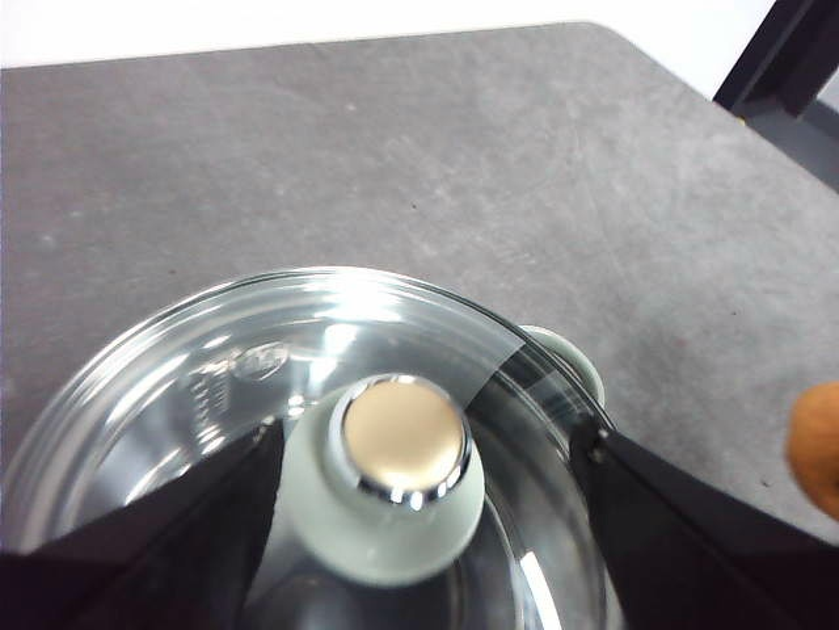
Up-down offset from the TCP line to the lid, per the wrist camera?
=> down: 4.2 cm
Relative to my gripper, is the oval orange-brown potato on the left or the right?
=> right
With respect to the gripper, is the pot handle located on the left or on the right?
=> right
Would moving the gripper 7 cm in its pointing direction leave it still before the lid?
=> nope
